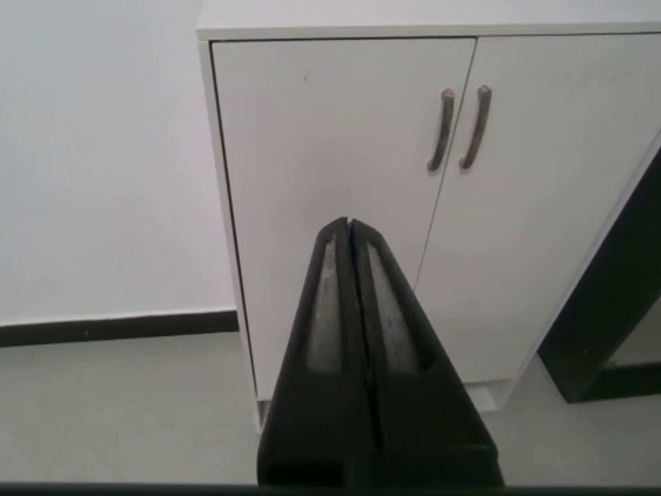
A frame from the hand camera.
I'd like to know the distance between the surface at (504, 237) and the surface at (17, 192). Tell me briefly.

It comes to 89.4 centimetres.

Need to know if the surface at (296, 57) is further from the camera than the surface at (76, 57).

no

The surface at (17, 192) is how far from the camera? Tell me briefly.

The surface at (17, 192) sits about 84.6 centimetres away.

